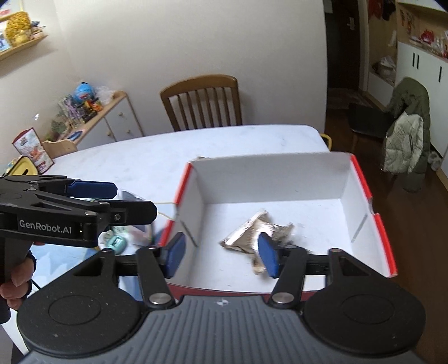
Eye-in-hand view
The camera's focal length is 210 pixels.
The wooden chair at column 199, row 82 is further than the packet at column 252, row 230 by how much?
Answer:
735mm
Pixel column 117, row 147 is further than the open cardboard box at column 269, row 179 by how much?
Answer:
336mm
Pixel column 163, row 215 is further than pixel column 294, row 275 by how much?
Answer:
353mm
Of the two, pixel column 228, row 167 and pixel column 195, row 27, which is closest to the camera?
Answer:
pixel column 228, row 167
